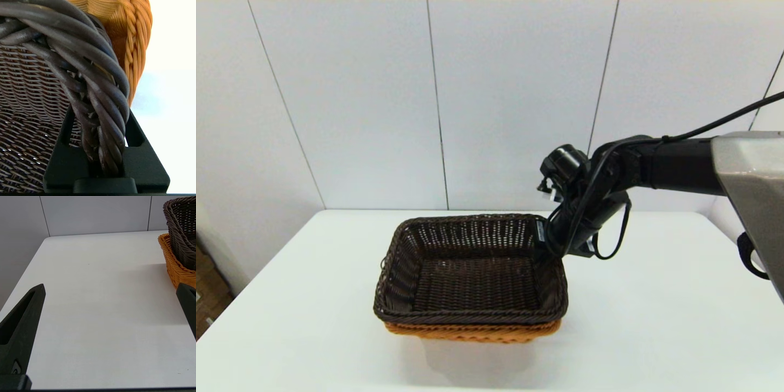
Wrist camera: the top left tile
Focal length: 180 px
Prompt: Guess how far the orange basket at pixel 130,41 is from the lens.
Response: 120 millimetres.

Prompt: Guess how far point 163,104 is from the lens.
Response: 265 millimetres.

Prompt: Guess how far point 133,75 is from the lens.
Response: 133 millimetres.

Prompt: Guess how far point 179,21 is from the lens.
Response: 223 millimetres.

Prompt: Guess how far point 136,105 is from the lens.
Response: 275 millimetres.

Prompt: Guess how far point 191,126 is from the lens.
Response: 268 millimetres.

